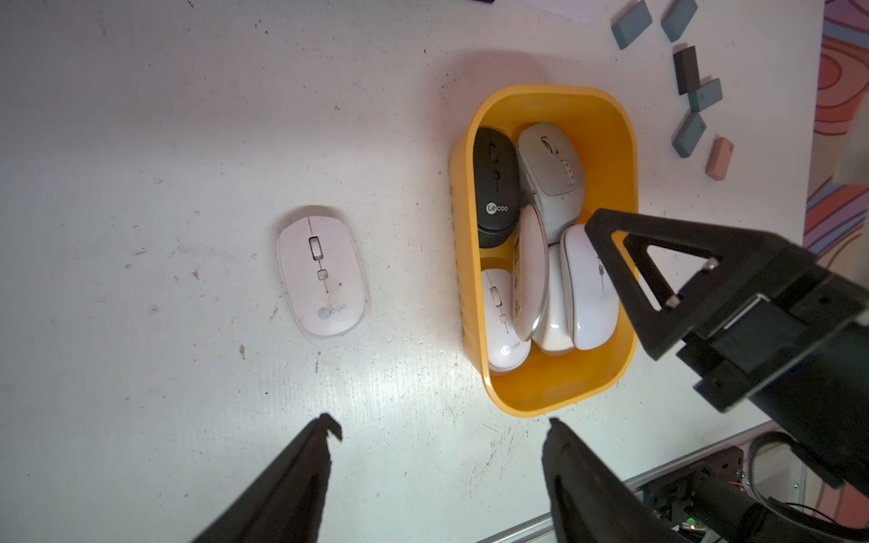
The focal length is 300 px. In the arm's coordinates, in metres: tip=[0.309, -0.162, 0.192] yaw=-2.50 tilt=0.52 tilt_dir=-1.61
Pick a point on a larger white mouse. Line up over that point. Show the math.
Larger white mouse: pixel (508, 349)
Going straight down, the gripper lands at: (365, 314)
Error right in the picture ≈ 0.122 m
Error up in the picture ≈ -0.032 m
Picture right, in the arm's axes = (cos(yaw), sin(yaw)) = (cos(-2.50), sin(-2.50)) = (-0.801, -0.598)
Picture up, in the arm's axes = (-sin(yaw), cos(yaw)) = (0.598, -0.801)
Move = error right · picture right + error up · picture up = 0.122 · (-0.801, -0.598) + (-0.032) · (0.598, -0.801) = (-0.117, -0.047) m
Goal = tip + move = (0.309, -0.162) + (-0.117, -0.047) = (0.192, -0.209) m
Distance to move = √((-0.117)² + (-0.047)²) = 0.126 m
Lined up to begin with (within 0.02 m)? 0.126 ≥ 0.02, so no
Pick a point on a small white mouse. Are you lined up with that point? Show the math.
Small white mouse: pixel (321, 268)
Going straight down, the gripper lands at: (365, 314)
Error right in the picture ≈ -0.035 m
Error up in the picture ≈ 0.040 m
Picture right, in the arm's axes = (cos(yaw), sin(yaw)) = (cos(-2.50), sin(-2.50)) = (-0.801, -0.598)
Picture up, in the arm's axes = (-sin(yaw), cos(yaw)) = (0.598, -0.801)
Move = error right · picture right + error up · picture up = -0.035 · (-0.801, -0.598) + 0.040 · (0.598, -0.801) = (0.052, -0.011) m
Goal = tip + move = (0.309, -0.162) + (0.052, -0.011) = (0.361, -0.173) m
Distance to move = √(0.052² + (-0.011)²) = 0.053 m
Lined up (within 0.02 m)? 0.053 ≥ 0.02, so no
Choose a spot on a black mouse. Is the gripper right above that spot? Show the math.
Black mouse: pixel (496, 164)
Going straight down, the gripper lands at: (365, 314)
Error right in the picture ≈ 0.108 m
Error up in the picture ≈ 0.120 m
Picture right, in the arm's axes = (cos(yaw), sin(yaw)) = (cos(-2.50), sin(-2.50)) = (-0.801, -0.598)
Picture up, in the arm's axes = (-sin(yaw), cos(yaw)) = (0.598, -0.801)
Move = error right · picture right + error up · picture up = 0.108 · (-0.801, -0.598) + 0.120 · (0.598, -0.801) = (-0.015, -0.161) m
Goal = tip + move = (0.309, -0.162) + (-0.015, -0.161) = (0.294, -0.323) m
Distance to move = √((-0.015)² + (-0.161)²) = 0.162 m
Lined up (within 0.02 m)? 0.162 ≥ 0.02, so no
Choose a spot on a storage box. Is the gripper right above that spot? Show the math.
Storage box: pixel (553, 381)
Going straight down, the gripper lands at: (365, 314)
Error right in the picture ≈ 0.169 m
Error up in the picture ≈ -0.065 m
Picture right, in the arm's axes = (cos(yaw), sin(yaw)) = (cos(-2.50), sin(-2.50)) = (-0.801, -0.598)
Picture up, in the arm's axes = (-sin(yaw), cos(yaw)) = (0.598, -0.801)
Move = error right · picture right + error up · picture up = 0.169 · (-0.801, -0.598) + (-0.065) · (0.598, -0.801) = (-0.174, -0.049) m
Goal = tip + move = (0.309, -0.162) + (-0.174, -0.049) = (0.135, -0.211) m
Distance to move = √((-0.174)² + (-0.049)²) = 0.181 m
Lined up (within 0.02 m)? 0.181 ≥ 0.02, so no
